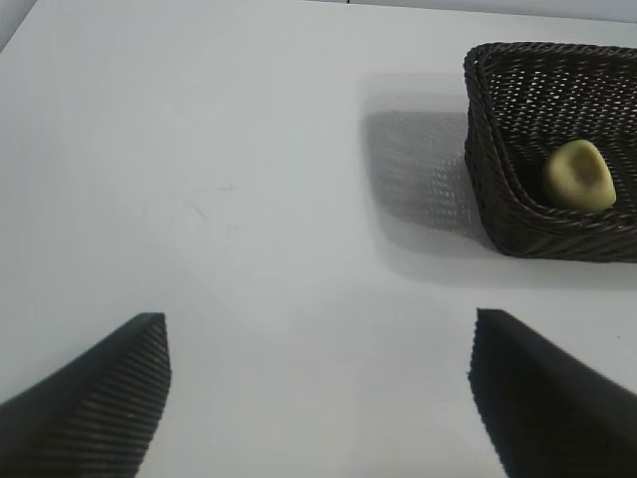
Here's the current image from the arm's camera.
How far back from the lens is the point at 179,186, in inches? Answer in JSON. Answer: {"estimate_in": 18.0}
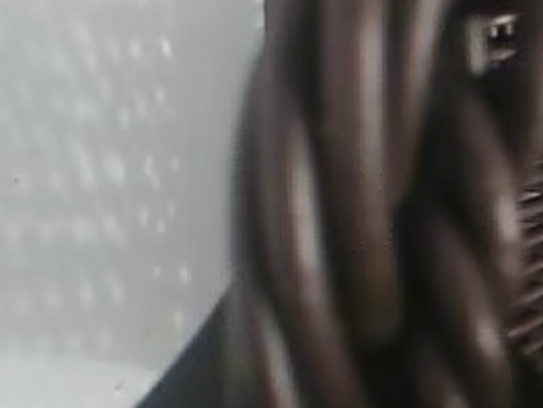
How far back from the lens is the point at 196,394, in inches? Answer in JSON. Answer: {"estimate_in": 3.5}
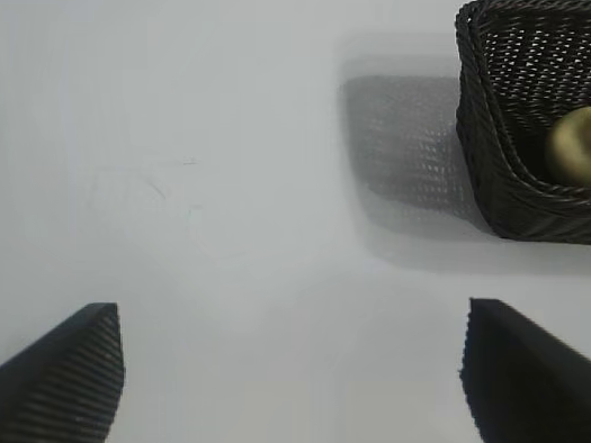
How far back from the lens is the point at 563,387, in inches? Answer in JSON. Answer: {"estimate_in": 3.5}
